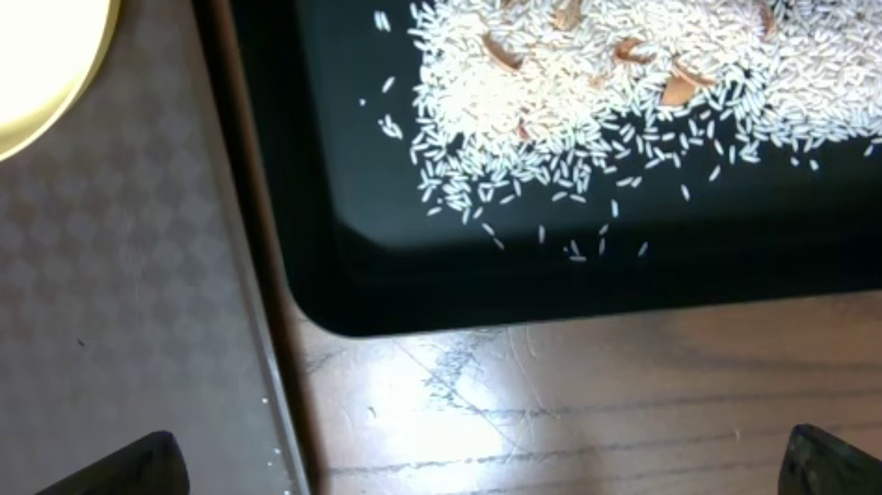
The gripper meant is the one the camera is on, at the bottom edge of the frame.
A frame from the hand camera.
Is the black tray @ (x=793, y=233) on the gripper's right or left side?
Pretty sure it's right.
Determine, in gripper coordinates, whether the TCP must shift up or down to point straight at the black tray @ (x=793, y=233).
Shift down.
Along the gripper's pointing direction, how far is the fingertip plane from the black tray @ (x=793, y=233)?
157 millimeters from the fingertips.
